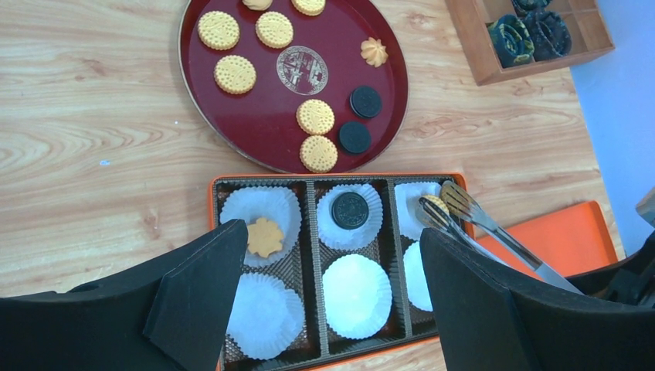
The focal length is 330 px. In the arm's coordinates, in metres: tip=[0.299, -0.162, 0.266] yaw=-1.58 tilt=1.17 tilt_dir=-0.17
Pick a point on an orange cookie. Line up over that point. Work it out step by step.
Orange cookie: pixel (265, 236)
Going straight down, the gripper lands at: (255, 256)
Offset right in the picture ≈ 0.008 m
Offset up in the picture ≈ 0.022 m
Picture right, in the arm's axes = (cos(yaw), sin(yaw)) = (cos(-1.58), sin(-1.58)) = (-0.009, -1.000)
Picture up, in the arm's axes = (-sin(yaw), cos(yaw)) = (1.000, -0.009)
Move = offset right * picture right + offset up * picture up = 0.008 * (-0.009, -1.000) + 0.022 * (1.000, -0.009) = (0.022, -0.008) m
Goal = tip + move = (0.299, -0.162) + (0.022, -0.008) = (0.321, -0.170) m
Distance to move = sqrt(0.022^2 + (-0.008)^2) = 0.023 m
Lined up to begin with (within 0.02 m)? 0.023 >= 0.02, so no
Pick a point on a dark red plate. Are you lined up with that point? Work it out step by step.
Dark red plate: pixel (263, 116)
Going straight down, the gripper lands at: (255, 256)
Offset right in the picture ≈ -0.005 m (measured parallel to the ground, though from here the point appears right of the landing spot)
Offset up in the picture ≈ 0.169 m
Picture right, in the arm's axes = (cos(yaw), sin(yaw)) = (cos(-1.58), sin(-1.58)) = (-0.009, -1.000)
Picture up, in the arm's axes = (-sin(yaw), cos(yaw)) = (1.000, -0.009)
Move = offset right * picture right + offset up * picture up = -0.005 * (-0.009, -1.000) + 0.169 * (1.000, -0.009) = (0.169, 0.003) m
Goal = tip + move = (0.299, -0.162) + (0.169, 0.003) = (0.468, -0.159) m
Distance to move = sqrt(0.169^2 + 0.003^2) = 0.169 m
Lined up (within 0.02 m)? 0.169 >= 0.02, so no
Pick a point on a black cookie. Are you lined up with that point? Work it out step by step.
Black cookie: pixel (350, 210)
Going straight down, the gripper lands at: (255, 256)
Offset right in the picture ≈ 0.109 m
Offset up in the picture ≈ 0.060 m
Picture right, in the arm's axes = (cos(yaw), sin(yaw)) = (cos(-1.58), sin(-1.58)) = (-0.009, -1.000)
Picture up, in the arm's axes = (-sin(yaw), cos(yaw)) = (1.000, -0.009)
Move = offset right * picture right + offset up * picture up = 0.109 * (-0.009, -1.000) + 0.060 * (1.000, -0.009) = (0.059, -0.110) m
Goal = tip + move = (0.299, -0.162) + (0.059, -0.110) = (0.358, -0.272) m
Distance to move = sqrt(0.059^2 + (-0.110)^2) = 0.125 m
Lined up (within 0.02 m)? 0.125 >= 0.02, so no
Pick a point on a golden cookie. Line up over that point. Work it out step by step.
Golden cookie: pixel (438, 202)
Going straight down, the gripper lands at: (255, 256)
Offset right in the picture ≈ 0.236 m
Offset up in the picture ≈ 0.080 m
Picture right, in the arm's axes = (cos(yaw), sin(yaw)) = (cos(-1.58), sin(-1.58)) = (-0.009, -1.000)
Picture up, in the arm's axes = (-sin(yaw), cos(yaw)) = (1.000, -0.009)
Move = offset right * picture right + offset up * picture up = 0.236 * (-0.009, -1.000) + 0.080 * (1.000, -0.009) = (0.078, -0.237) m
Goal = tip + move = (0.299, -0.162) + (0.078, -0.237) = (0.377, -0.399) m
Distance to move = sqrt(0.078^2 + (-0.237)^2) = 0.250 m
Lined up to begin with (within 0.02 m)? 0.250 >= 0.02, so no
